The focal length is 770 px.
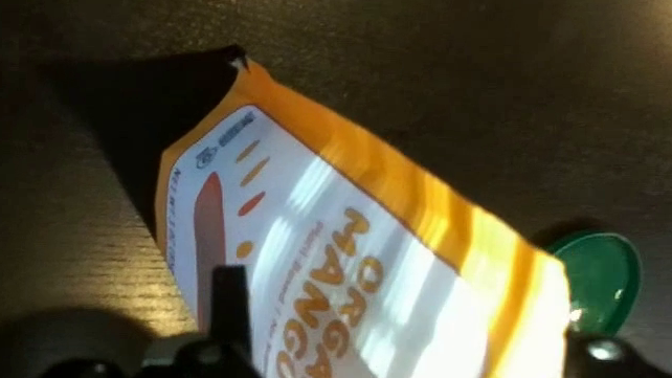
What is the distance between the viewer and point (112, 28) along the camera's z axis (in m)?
0.26

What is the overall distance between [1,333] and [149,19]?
0.14 meters

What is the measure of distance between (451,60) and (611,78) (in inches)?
3.66

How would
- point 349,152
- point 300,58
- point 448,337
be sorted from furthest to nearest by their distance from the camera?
point 300,58 > point 349,152 > point 448,337

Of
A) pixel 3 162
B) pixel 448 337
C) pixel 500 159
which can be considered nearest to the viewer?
pixel 448 337

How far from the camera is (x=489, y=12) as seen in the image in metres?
0.34

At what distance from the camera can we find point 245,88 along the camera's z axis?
0.28 metres

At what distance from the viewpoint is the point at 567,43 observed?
0.36 m

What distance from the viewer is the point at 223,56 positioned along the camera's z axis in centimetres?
28.7

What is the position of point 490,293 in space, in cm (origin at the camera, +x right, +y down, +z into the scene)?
(2.8, 2.0, 14.9)

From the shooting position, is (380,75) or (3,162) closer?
(3,162)

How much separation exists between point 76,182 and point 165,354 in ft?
0.54

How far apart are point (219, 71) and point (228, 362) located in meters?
0.18

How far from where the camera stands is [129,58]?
0.27 metres

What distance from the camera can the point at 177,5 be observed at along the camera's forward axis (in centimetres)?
27.1

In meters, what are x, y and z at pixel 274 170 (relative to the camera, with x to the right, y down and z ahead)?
(-0.018, -0.005, 0.223)

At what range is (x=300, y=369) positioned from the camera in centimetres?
19.2

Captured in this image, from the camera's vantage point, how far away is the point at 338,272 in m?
0.19

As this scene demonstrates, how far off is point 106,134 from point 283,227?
0.10 meters

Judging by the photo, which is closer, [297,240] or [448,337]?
[448,337]

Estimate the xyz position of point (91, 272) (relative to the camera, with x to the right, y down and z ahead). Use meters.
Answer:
(-0.097, 0.033, 0.295)

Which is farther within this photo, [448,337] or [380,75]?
[380,75]

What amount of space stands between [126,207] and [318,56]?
96 mm
